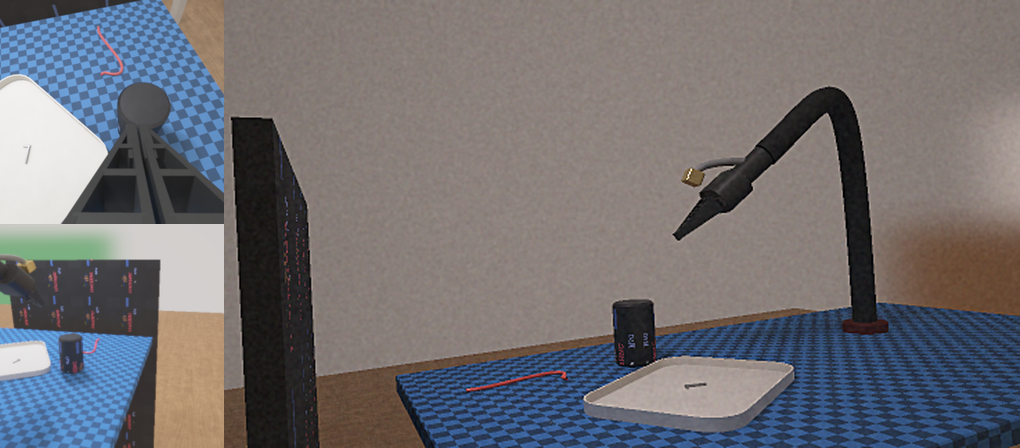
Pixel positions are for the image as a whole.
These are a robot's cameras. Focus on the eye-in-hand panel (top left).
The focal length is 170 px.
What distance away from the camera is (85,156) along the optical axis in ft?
0.999

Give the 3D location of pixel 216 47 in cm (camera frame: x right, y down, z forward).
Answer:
(93.4, -57.4, 145.4)

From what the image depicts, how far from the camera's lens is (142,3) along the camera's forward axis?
19.33 inches

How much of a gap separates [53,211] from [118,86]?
0.853 ft

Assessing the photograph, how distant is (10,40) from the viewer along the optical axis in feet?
1.453

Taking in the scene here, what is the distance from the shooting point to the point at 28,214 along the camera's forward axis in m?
0.270

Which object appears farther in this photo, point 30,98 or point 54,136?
point 30,98

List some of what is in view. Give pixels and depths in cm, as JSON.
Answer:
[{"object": "tray", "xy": [47, 164], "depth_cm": 30.2}, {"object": "can", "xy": [143, 106], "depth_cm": 22.4}, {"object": "hex key", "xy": [27, 152], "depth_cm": 30.9}]

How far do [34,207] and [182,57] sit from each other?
0.432 meters

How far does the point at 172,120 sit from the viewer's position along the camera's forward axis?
330 millimetres

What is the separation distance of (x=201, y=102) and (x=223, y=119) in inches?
2.12

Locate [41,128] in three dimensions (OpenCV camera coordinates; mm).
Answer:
(-138, 32, 332)

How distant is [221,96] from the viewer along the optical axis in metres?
0.349

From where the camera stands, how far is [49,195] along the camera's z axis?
0.280 meters

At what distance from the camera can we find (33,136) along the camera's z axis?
12.83 inches

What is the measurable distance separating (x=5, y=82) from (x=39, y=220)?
0.285m
